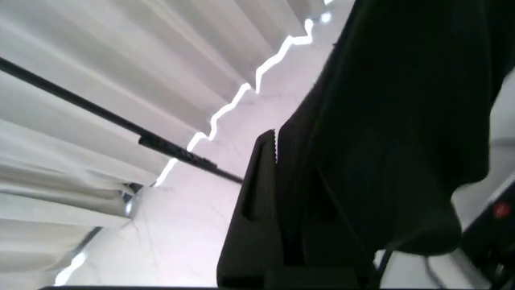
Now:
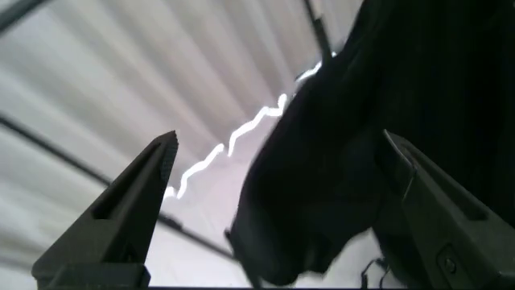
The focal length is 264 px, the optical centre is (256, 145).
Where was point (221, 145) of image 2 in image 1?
[247, 84]
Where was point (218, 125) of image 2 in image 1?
[243, 61]
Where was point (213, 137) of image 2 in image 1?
[239, 75]
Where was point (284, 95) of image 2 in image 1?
[309, 20]
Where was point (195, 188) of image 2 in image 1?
[223, 128]
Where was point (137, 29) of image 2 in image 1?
out of view
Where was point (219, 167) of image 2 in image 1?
[247, 106]
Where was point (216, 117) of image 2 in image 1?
[240, 52]
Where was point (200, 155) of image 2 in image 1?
[227, 96]
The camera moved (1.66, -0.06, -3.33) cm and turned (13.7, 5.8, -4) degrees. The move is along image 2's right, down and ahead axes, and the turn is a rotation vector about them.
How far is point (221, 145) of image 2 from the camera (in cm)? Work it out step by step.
In image 1: (247, 84)
Lens distortion: small
Corrected for the turn = (247, 84) rotated by (-13.7, -5.8, 4) degrees = (223, 147)
Disparity in x = 223 - 221 = 2 px, too small to triangulate
Depth by eye ~ 168.3 cm
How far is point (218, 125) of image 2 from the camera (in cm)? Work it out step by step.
In image 1: (243, 61)
Lens distortion: small
Corrected for the turn = (243, 61) rotated by (-13.7, -5.8, 4) degrees = (221, 125)
Disparity in x = 221 - 218 = 3 px, too small to triangulate
Depth by eye ~ 161.1 cm
